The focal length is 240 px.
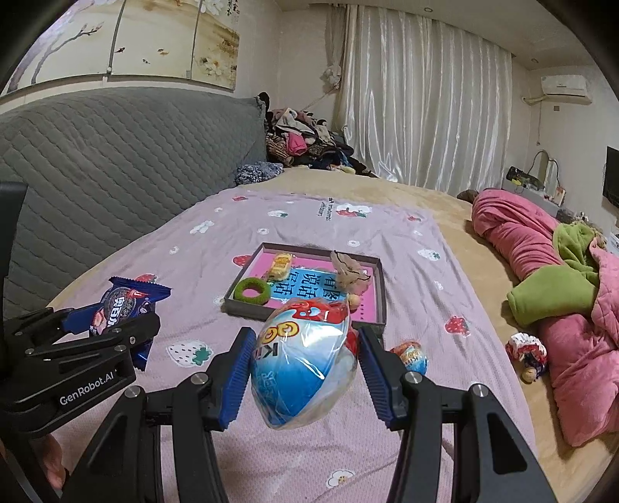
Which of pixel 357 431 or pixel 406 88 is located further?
pixel 406 88

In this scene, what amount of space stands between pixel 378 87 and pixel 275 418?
2.852 m

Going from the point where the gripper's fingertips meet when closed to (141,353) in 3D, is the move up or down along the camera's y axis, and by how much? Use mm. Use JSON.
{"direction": "down", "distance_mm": 20}

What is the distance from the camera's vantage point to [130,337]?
0.113 metres

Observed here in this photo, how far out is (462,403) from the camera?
6.1 centimetres

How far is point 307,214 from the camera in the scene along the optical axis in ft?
2.754

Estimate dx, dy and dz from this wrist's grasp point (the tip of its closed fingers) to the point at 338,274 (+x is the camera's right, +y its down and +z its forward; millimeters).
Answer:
(62, -27, 360)

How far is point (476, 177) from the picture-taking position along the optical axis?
2251 mm

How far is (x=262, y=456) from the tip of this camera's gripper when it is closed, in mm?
207

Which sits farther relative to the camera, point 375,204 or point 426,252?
point 375,204

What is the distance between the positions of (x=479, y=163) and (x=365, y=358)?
323.4 centimetres

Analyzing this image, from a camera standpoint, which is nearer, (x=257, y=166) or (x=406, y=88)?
(x=257, y=166)

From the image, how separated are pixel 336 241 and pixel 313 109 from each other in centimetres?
238.5

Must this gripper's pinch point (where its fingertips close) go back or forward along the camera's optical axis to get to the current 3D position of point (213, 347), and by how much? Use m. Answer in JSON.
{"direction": "forward", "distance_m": 0.230}

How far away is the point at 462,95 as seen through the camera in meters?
1.728

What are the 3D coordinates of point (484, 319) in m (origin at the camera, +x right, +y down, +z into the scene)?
(0.412, 0.113, 0.433)

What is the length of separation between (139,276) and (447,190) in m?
3.015

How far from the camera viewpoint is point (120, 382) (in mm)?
80

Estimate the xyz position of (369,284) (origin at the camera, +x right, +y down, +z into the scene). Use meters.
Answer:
(0.134, 0.030, 0.505)

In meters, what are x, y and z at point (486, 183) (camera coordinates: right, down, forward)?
(2.298, -1.109, 2.254)

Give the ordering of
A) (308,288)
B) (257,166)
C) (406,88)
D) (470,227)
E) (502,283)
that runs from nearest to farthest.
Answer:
(308,288) → (502,283) → (470,227) → (257,166) → (406,88)

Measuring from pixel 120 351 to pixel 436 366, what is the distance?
411mm

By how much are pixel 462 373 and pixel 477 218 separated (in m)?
0.771

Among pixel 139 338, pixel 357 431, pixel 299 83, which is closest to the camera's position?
pixel 139 338

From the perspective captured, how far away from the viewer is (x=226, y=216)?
0.794 meters

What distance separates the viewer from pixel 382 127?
214.8cm

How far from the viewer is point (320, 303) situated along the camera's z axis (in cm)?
11.3
